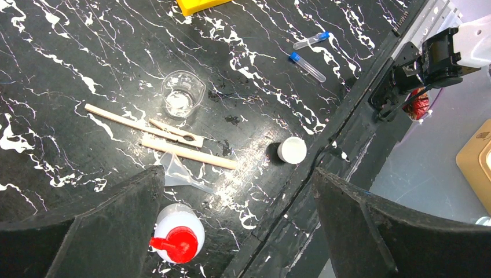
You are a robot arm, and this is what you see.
> Which sideways error, left or right from the camera's view, does the gripper have when the tiny white cup located at <292, 149> is the reference?
A. left
B. right
A
> Working up from the photo's lower edge, would the wooden clamps located at <194, 141> be met sooner than the small white squeeze bottle located at <176, 234>?
A. no
B. yes
A
> If the arm slides the wooden clamps located at <194, 141> to the left in the image, does that move it away from or toward the tiny white cup located at <292, 149>?
A. away from
B. toward
A
> Suppose a person claims the small white squeeze bottle located at <176, 234> is farther from the lens than the tiny white cup located at <292, 149>. Is that person right or wrong?
A. wrong
B. right
A
> If someone said the wooden clamps located at <194, 141> is farther from the camera than the small white squeeze bottle located at <176, 234>, would they be right or wrong?
A. wrong
B. right
B
